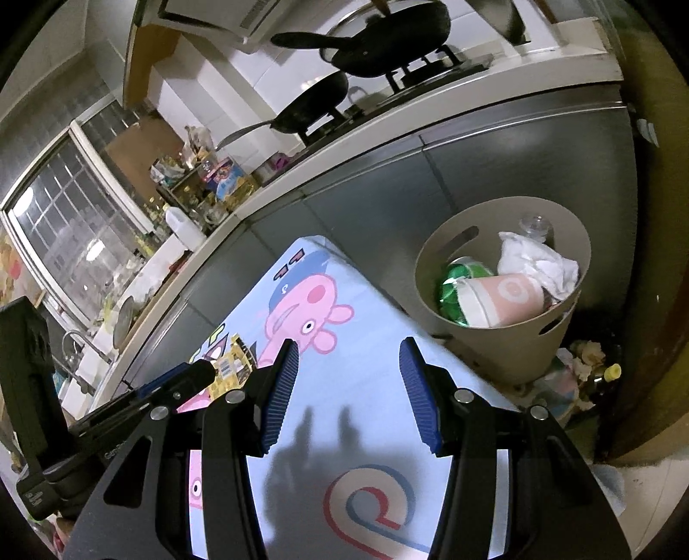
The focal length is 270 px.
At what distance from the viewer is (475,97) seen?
26.8 centimetres

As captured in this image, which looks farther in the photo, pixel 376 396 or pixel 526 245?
pixel 526 245

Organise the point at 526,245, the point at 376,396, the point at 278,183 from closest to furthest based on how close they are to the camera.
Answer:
the point at 376,396 < the point at 526,245 < the point at 278,183

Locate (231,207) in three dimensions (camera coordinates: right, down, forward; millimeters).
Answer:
(-529, -340, 1097)

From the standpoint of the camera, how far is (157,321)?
72.1 centimetres

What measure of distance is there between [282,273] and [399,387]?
33.3 centimetres

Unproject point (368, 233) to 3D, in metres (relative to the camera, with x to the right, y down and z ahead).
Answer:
(0.053, -0.120, 0.649)

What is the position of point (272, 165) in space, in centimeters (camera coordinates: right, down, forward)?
(-34.1, -53.7, 110.6)

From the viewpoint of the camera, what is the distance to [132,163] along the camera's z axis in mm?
1052

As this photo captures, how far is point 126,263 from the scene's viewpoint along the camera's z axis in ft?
3.44

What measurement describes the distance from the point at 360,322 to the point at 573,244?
263 millimetres

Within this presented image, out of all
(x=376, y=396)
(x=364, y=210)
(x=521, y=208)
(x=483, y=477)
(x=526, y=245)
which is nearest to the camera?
(x=483, y=477)

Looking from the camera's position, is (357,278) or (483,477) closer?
(483,477)

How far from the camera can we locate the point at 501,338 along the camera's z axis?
208 millimetres

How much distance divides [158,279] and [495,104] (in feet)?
4.57

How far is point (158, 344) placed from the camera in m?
0.72

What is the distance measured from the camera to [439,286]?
0.33 m

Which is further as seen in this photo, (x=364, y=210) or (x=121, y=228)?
(x=121, y=228)

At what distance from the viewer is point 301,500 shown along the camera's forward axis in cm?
16.5

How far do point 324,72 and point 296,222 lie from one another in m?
0.65

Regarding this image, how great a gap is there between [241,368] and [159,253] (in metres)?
1.15

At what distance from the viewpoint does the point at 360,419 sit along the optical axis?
0.20 metres

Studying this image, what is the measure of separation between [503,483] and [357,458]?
0.368 ft
